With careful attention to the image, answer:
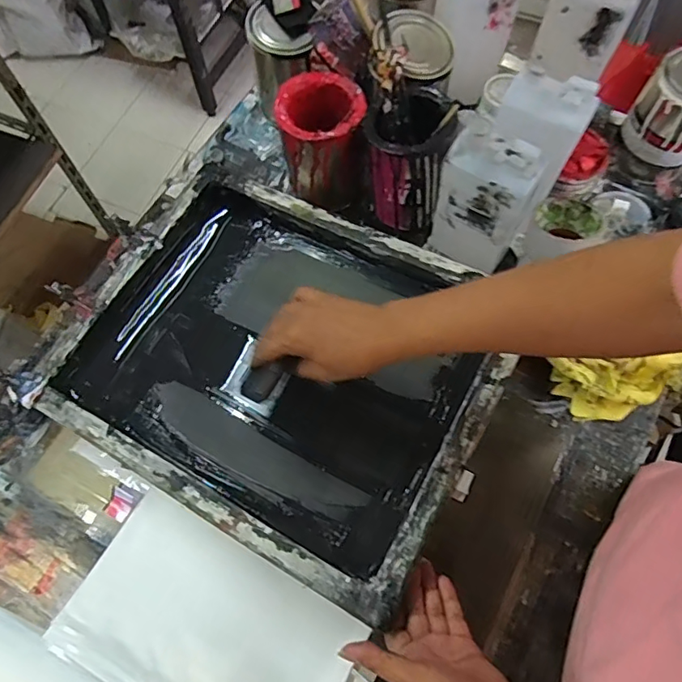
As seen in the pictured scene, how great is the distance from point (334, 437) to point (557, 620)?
0.314m

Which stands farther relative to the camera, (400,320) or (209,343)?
(209,343)

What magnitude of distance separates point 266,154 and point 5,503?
1.949 feet

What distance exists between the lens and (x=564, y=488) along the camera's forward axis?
613mm

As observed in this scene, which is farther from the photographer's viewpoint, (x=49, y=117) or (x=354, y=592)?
(x=49, y=117)

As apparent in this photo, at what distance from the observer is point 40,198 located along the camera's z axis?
181.5cm

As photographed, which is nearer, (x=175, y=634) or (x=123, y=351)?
(x=175, y=634)

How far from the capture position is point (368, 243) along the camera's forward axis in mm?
660

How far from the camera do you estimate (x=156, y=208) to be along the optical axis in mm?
778

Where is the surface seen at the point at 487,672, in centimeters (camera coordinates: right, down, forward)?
(12.7, 28.9, 44.8)

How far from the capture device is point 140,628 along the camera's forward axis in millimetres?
553

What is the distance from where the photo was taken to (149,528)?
60.1 centimetres

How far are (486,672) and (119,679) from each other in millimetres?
367

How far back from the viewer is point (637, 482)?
0.601 m

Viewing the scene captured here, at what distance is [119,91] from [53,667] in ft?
6.918

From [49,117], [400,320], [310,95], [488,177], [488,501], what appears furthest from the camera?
[49,117]

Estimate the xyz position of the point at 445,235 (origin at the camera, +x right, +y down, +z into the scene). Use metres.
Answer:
(0.144, -0.146, 0.707)

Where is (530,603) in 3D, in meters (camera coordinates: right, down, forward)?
(0.209, 0.290, 0.566)

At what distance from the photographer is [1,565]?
23.24 inches

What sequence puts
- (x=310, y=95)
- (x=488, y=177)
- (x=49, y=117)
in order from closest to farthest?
(x=488, y=177) → (x=310, y=95) → (x=49, y=117)

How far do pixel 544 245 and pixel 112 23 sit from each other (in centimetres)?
186.2

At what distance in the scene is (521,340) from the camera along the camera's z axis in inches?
16.32

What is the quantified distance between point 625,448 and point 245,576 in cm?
48.0
